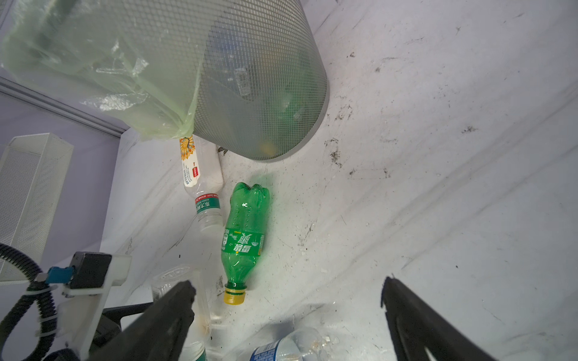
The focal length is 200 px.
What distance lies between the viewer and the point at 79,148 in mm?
672

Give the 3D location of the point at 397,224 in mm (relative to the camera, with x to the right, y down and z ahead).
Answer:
(136, 55, 246)

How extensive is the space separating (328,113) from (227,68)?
193mm

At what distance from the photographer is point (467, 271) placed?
20.5 centimetres

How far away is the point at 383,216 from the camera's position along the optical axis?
25.5 centimetres

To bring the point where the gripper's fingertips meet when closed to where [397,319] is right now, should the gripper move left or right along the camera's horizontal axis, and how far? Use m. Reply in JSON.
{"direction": "right", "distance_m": 0.045}

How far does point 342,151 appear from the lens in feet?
1.002

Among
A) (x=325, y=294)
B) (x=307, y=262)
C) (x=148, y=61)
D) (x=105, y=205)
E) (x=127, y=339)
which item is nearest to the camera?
(x=127, y=339)

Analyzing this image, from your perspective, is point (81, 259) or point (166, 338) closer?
point (166, 338)

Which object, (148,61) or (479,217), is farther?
(479,217)

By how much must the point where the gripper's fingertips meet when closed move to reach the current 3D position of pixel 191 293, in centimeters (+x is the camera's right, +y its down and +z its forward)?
(-4.6, 0.1, 0.1)

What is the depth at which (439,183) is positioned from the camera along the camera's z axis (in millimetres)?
236

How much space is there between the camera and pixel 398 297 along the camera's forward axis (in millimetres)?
83

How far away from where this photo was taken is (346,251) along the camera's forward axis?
266 mm

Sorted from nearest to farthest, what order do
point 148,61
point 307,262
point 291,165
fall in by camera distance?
point 148,61 < point 307,262 < point 291,165

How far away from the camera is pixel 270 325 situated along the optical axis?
291 millimetres

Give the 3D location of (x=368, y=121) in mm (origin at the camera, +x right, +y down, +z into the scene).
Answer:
(121, -75, 298)

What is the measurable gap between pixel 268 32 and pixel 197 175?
25.8cm

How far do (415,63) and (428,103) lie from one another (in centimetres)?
6.4

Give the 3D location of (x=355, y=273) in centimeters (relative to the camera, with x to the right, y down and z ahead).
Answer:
(8.8, 11.5, 25.4)

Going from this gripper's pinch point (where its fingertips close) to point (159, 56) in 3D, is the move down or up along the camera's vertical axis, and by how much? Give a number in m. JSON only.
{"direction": "up", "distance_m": 0.131}

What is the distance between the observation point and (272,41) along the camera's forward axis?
0.207 meters

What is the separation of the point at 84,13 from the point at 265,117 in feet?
0.560

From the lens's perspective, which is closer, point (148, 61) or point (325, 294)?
point (148, 61)

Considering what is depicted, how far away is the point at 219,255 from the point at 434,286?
322mm

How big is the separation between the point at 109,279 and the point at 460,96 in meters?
0.447

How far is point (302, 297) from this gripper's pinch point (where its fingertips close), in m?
0.214
